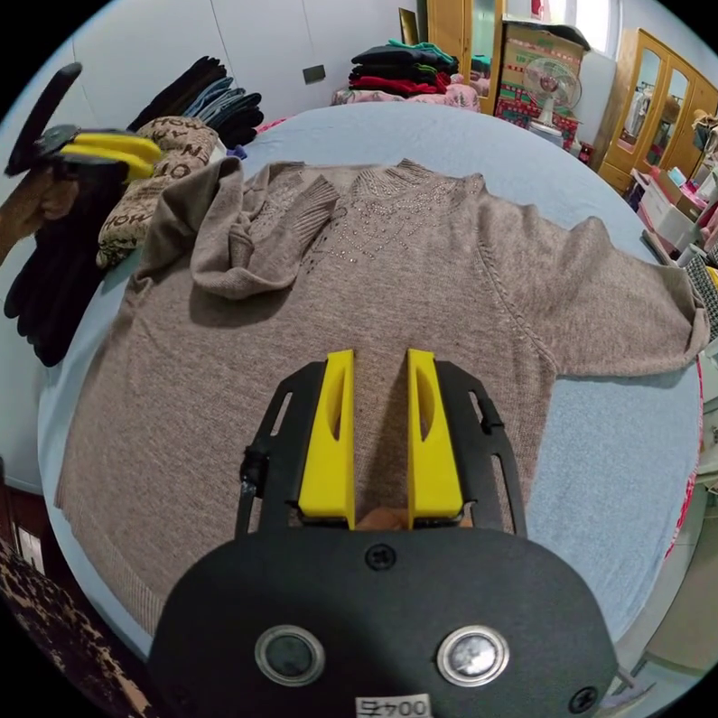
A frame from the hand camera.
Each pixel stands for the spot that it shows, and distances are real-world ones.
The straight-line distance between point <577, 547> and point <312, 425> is 172 mm.
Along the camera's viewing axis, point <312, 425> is 83 mm out.
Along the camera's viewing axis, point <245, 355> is 177 mm out.
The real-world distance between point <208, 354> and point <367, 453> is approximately 146 mm.
